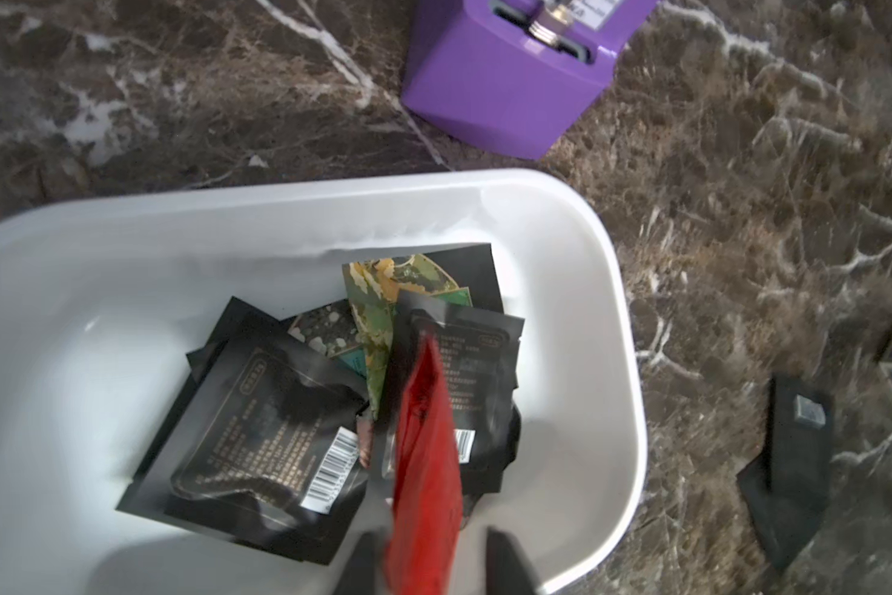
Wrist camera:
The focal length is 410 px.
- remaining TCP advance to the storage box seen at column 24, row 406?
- Roughly 5.1 cm.
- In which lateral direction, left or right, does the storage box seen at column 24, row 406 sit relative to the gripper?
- Left.
